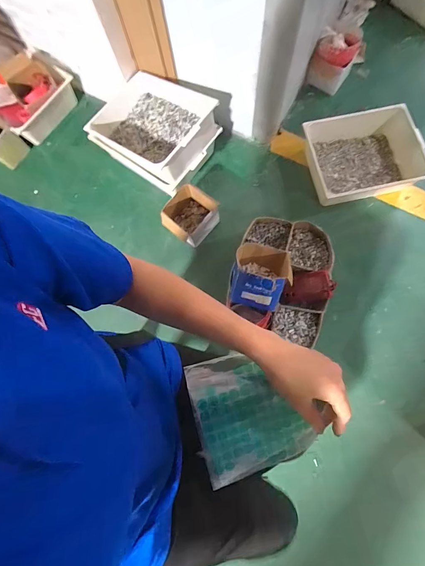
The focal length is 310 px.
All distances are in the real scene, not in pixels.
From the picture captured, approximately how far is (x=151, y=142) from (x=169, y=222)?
270 millimetres

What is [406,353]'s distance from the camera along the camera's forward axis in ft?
3.022

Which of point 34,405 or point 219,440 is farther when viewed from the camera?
point 219,440

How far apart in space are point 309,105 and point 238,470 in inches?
49.42

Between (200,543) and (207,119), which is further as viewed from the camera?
(207,119)

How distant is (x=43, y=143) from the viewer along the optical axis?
1109 mm

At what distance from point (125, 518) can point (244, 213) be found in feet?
3.130

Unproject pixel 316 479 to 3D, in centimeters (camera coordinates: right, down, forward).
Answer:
(28.7, 53.6, 86.4)

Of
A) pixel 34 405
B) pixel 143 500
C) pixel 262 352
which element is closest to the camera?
pixel 34 405

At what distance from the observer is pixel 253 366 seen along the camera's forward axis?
1.278 feet

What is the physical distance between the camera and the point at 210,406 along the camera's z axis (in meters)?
0.365

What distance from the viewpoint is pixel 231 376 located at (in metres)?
0.388

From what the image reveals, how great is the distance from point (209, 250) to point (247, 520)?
2.348 feet

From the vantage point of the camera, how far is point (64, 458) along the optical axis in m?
0.246

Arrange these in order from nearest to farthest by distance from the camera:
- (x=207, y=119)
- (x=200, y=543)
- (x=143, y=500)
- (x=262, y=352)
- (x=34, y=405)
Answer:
1. (x=34, y=405)
2. (x=262, y=352)
3. (x=143, y=500)
4. (x=200, y=543)
5. (x=207, y=119)

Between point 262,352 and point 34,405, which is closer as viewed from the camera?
point 34,405

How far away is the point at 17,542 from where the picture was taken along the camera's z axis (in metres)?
0.201

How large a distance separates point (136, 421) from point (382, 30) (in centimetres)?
160.6

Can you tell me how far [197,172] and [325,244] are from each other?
0.491 m

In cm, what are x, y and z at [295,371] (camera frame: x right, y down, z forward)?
(9.2, 9.6, 33.9)

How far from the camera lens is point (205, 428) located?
358 mm

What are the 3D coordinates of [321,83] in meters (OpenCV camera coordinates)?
(0.408, -0.741, 1.099)

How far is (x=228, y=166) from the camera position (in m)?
1.106
